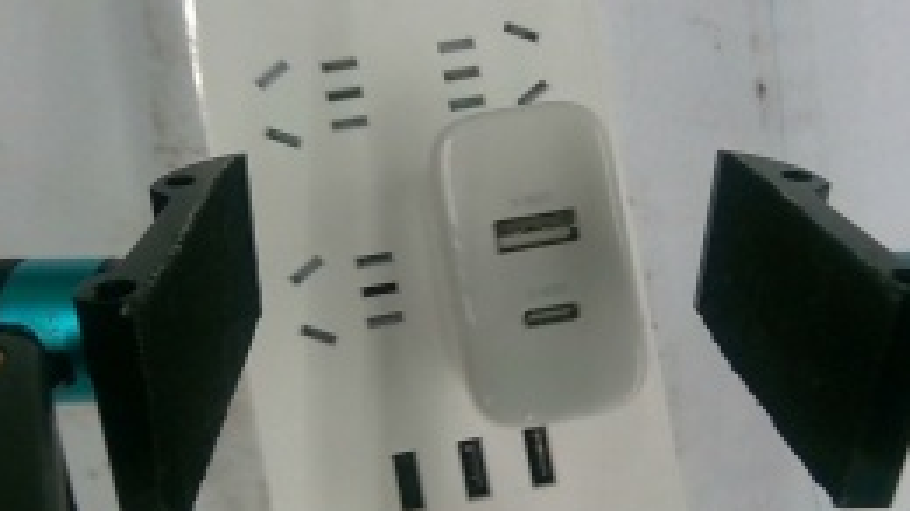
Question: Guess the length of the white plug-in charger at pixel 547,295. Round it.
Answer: 5cm.

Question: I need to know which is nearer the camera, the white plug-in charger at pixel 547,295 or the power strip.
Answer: The white plug-in charger.

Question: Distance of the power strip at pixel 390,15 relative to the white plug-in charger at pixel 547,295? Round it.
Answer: 8cm.

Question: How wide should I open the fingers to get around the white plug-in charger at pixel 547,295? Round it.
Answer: 3cm.

